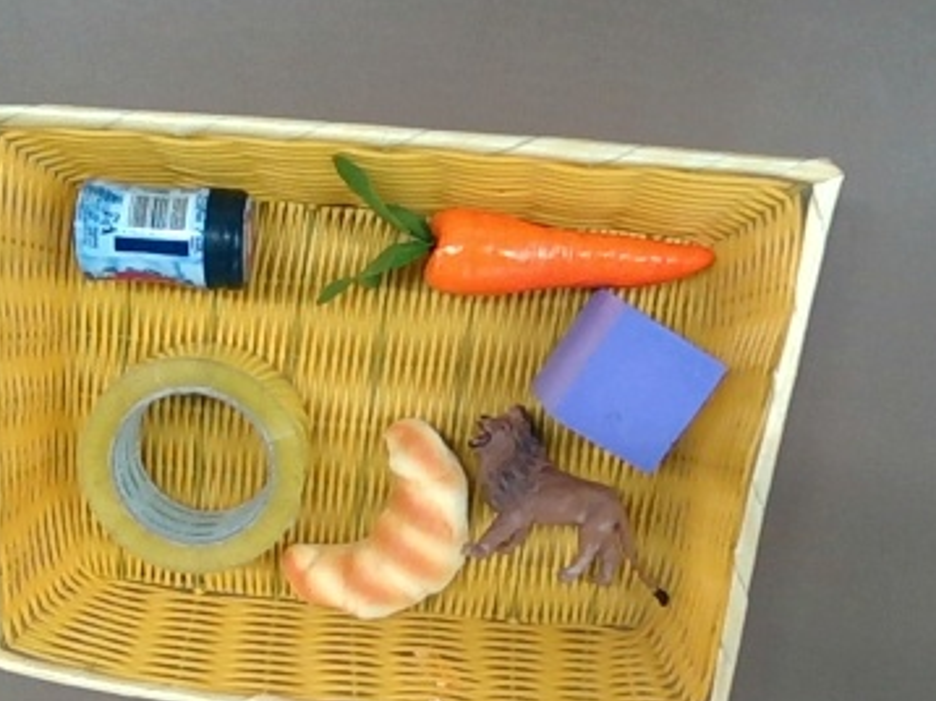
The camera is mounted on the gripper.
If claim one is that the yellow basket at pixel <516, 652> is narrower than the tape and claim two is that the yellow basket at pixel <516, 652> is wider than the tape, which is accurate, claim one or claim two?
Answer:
claim two
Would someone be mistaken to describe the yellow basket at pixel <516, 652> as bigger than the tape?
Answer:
no
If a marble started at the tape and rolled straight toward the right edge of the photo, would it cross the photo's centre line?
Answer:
yes
